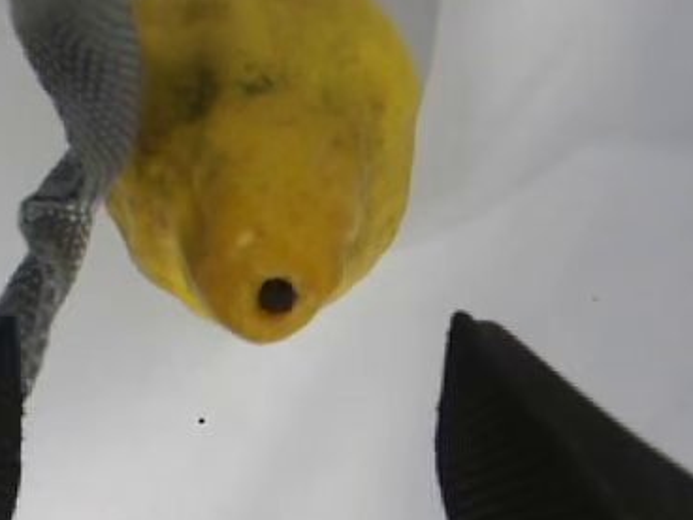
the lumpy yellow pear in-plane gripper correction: right 0.2in / up 0.5in
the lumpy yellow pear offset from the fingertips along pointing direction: 1.1in
